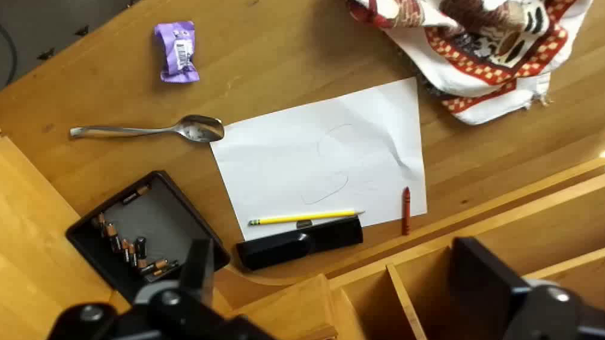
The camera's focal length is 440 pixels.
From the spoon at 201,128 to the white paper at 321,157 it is 17 centimetres.
